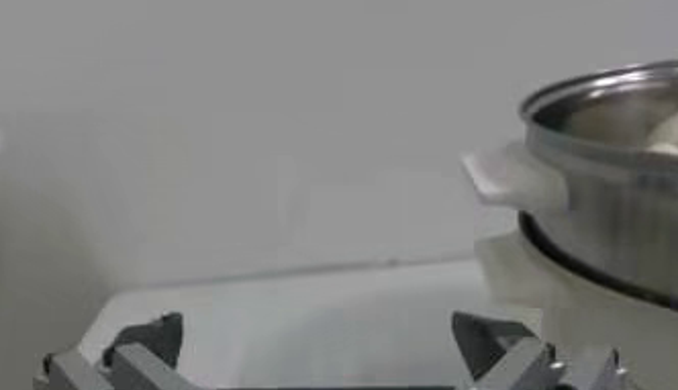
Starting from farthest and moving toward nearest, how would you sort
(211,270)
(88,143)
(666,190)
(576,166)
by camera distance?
(211,270) > (88,143) > (576,166) > (666,190)

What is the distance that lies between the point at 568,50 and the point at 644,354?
42.7 centimetres

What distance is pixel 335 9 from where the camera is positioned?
67.7 centimetres

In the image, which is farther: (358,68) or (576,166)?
(358,68)

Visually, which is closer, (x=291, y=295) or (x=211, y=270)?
(x=291, y=295)

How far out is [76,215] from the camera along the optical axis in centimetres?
74.1

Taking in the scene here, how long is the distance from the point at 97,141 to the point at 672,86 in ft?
1.805

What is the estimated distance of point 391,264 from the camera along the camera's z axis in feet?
2.506

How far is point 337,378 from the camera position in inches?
22.08

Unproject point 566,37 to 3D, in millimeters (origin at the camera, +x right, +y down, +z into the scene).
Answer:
(229, -159, 692)

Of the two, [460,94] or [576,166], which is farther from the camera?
[460,94]

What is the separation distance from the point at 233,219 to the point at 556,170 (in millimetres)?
448

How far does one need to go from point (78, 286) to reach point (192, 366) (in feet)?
0.815

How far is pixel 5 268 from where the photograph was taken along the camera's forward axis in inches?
29.91

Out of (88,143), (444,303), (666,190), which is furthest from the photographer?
(88,143)

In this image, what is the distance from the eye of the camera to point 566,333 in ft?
1.289

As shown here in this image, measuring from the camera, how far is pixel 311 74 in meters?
0.697

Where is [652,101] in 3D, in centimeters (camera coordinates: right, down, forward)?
(22.7, -6.9, 50.5)

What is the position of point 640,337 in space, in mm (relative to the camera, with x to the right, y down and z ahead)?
(146, 69, 342)

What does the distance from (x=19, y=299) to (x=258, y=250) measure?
0.968ft

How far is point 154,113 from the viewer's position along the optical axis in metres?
0.707

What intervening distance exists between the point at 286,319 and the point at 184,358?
0.108m

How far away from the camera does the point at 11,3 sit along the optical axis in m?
0.665
